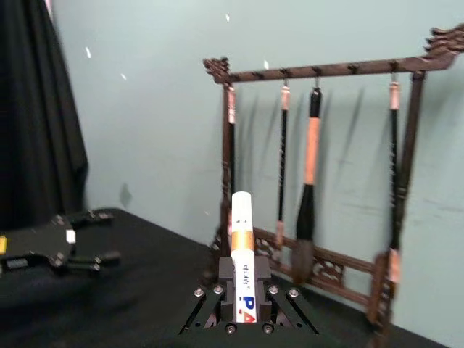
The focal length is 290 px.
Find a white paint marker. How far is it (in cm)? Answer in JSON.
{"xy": [242, 246], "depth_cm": 16.0}
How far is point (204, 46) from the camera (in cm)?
53.6
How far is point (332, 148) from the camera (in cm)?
40.2
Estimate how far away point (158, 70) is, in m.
0.636
